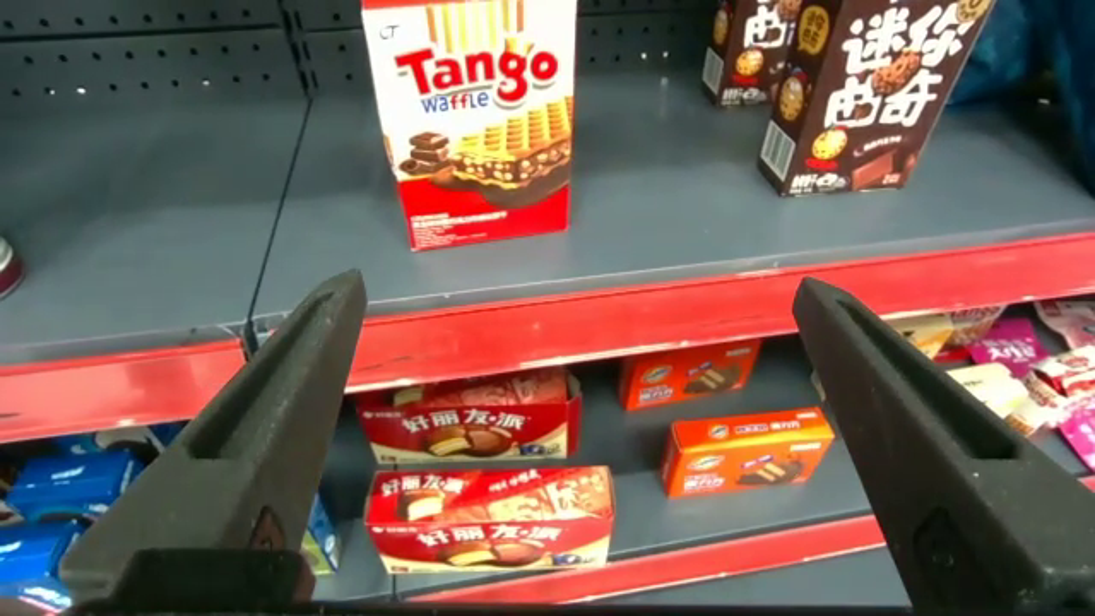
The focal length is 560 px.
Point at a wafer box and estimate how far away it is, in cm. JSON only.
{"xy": [485, 118], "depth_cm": 28.0}
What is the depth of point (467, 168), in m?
0.296
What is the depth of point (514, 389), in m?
0.602
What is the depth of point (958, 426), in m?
0.082
